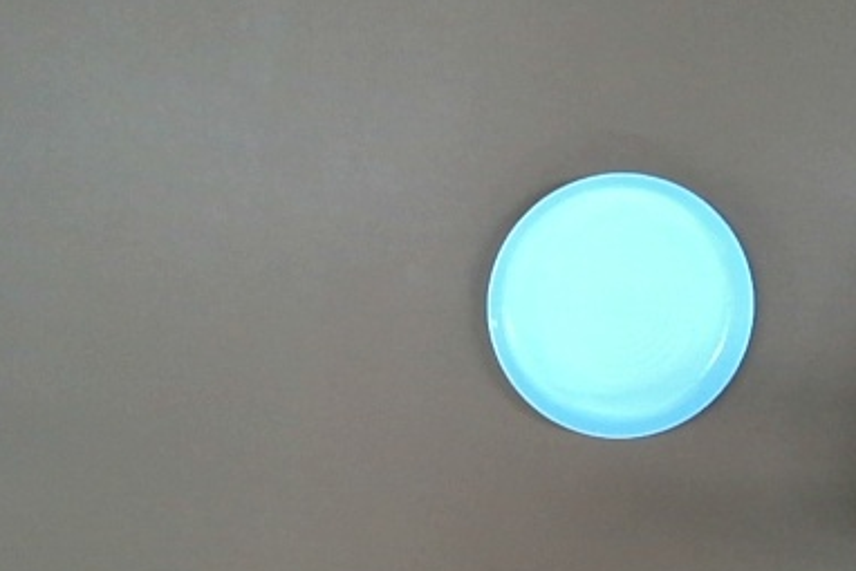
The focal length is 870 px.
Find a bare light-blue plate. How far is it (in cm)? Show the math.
Position in the image: (621, 307)
Edges: (487, 305), (754, 305)
Span in pixels = 754 - 487 = 267 px
Real span ≈ 18.6 cm
Distance from the camera = focal length · real span / span in pixels = 870 · 18.6 / 267 = 60.6 cm
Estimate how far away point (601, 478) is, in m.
0.64
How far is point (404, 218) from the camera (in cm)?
61.9
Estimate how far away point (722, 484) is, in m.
0.64
